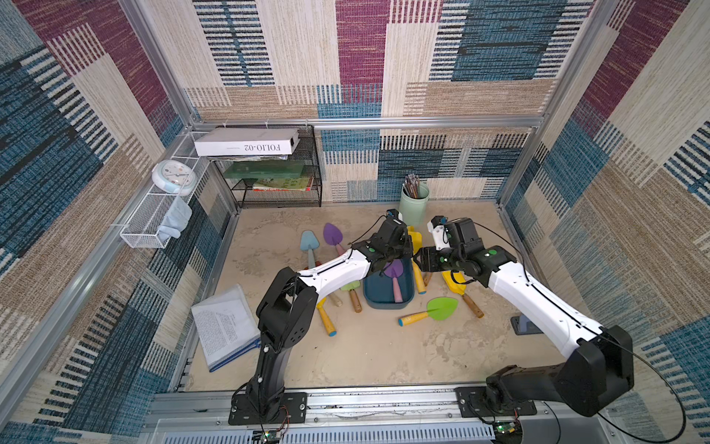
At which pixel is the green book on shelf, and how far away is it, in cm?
(238, 170), 100.3 cm
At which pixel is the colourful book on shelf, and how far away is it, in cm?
(299, 184), 102.6 cm
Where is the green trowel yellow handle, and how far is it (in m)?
(440, 308), 0.927 m
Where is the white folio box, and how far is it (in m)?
(275, 141), 0.799 m
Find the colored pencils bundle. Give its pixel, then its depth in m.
(411, 184), 1.052 m
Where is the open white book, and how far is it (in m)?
(235, 334), 0.875 m
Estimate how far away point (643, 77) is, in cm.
64.2
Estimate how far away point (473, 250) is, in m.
0.63
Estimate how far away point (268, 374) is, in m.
0.59
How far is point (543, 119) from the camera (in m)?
0.95
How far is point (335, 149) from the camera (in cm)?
106.9
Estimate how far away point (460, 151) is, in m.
1.09
